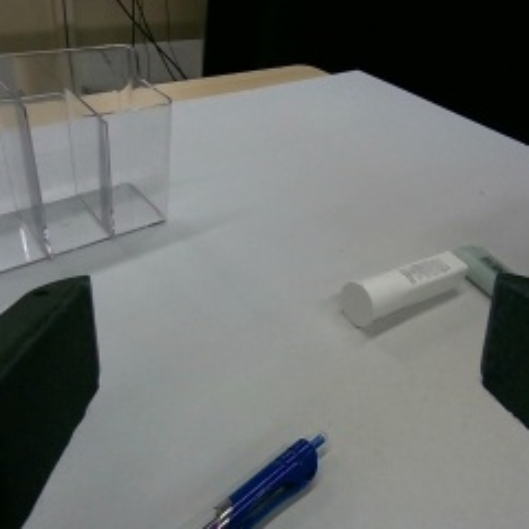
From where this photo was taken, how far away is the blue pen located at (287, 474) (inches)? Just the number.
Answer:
7.7
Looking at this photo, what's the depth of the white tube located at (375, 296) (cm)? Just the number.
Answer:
26.6
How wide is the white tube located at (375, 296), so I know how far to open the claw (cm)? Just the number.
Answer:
2.4
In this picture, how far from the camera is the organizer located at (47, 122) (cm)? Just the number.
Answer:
24.1
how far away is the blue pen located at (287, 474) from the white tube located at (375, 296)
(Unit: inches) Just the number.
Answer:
4.4
